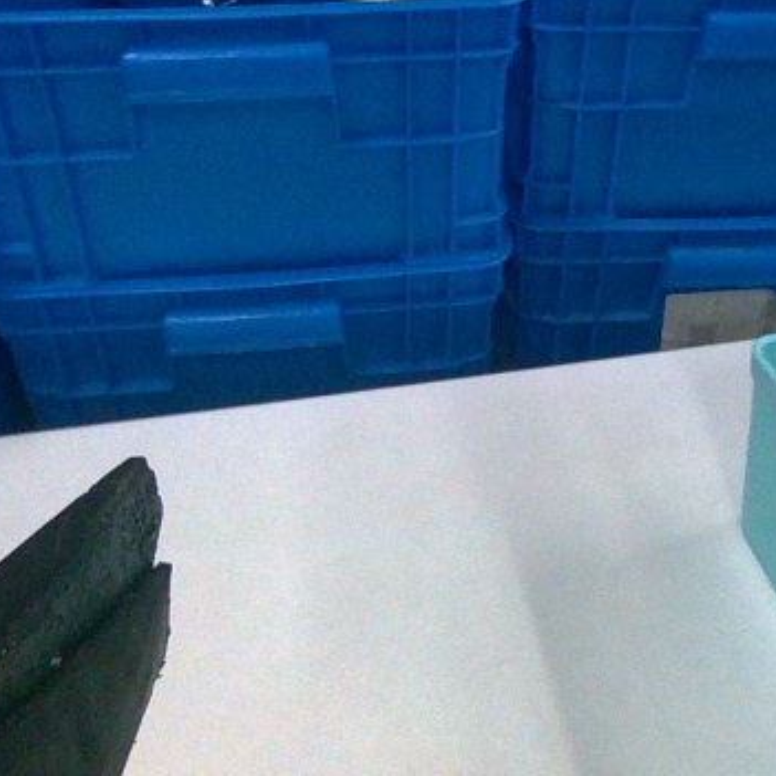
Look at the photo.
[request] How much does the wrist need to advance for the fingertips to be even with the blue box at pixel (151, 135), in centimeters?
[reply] about 37.3 centimeters
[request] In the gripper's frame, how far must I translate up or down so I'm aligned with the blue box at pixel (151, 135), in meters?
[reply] 0.113 meters down
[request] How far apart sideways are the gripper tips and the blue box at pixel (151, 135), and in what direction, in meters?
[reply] 0.167 meters left
